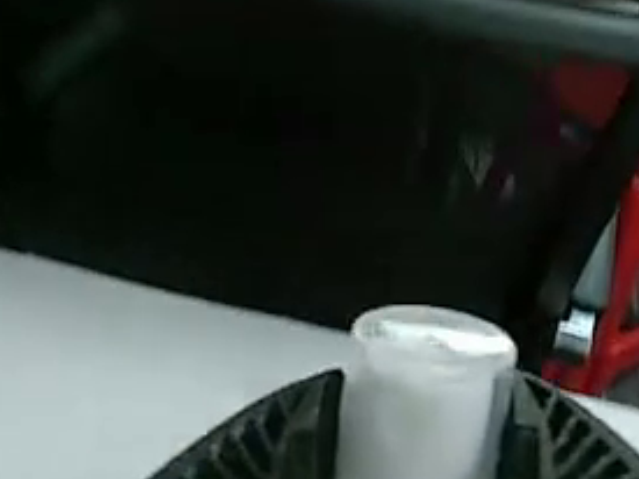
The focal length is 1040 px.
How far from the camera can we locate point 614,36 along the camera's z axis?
0.536m

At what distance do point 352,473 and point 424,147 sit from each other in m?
0.532

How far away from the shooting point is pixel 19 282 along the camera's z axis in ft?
1.774

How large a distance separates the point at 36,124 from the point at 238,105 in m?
0.150

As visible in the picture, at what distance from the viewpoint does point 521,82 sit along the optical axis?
0.596 metres

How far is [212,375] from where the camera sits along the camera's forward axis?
1.690 feet

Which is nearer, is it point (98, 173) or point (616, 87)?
point (616, 87)

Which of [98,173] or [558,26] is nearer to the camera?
[558,26]

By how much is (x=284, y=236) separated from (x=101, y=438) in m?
0.275

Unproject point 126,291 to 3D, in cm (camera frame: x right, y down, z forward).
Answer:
(-9.7, 2.6, 54.8)

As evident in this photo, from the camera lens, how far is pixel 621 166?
62.1 cm

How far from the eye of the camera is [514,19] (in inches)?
21.28

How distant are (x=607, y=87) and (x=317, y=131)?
0.186 meters

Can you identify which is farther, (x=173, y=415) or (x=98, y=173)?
(x=98, y=173)

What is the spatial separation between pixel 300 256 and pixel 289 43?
0.566 feet

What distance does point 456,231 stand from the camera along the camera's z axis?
690 mm

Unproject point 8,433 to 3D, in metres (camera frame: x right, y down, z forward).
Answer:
(-0.133, 0.084, 0.475)

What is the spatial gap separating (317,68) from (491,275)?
7.50 inches

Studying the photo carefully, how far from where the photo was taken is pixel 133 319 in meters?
0.534

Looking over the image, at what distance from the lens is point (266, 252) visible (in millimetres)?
743

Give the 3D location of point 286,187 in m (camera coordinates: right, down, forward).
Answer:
(-0.021, -0.035, 0.701)
